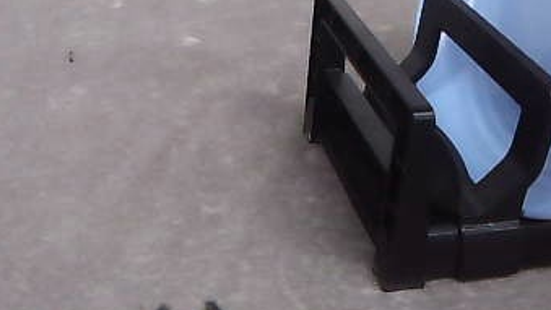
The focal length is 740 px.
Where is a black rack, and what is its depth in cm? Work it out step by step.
Pixel: (438, 224)
Endpoints: (476, 13), (508, 272)
Apparent size = sqrt((508 - 476)^2 + (272 - 13)^2) = 261 px
True size: about 10.6 cm
Distance = focal length * true size / apparent size = 740 * 10.6 / 261 = 30.1 cm
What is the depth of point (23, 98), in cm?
42.4
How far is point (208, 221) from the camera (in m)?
0.327
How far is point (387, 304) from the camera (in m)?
0.281
